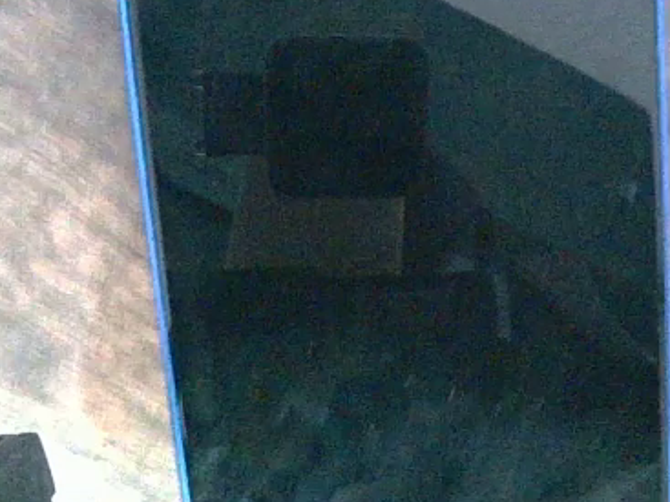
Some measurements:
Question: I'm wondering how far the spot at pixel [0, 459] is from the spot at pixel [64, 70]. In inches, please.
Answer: 2

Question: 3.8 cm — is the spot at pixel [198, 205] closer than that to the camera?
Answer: No.

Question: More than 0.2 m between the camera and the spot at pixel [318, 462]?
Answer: No.

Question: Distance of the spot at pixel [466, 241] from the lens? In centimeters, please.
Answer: 10

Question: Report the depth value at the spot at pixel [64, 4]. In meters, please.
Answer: 0.10

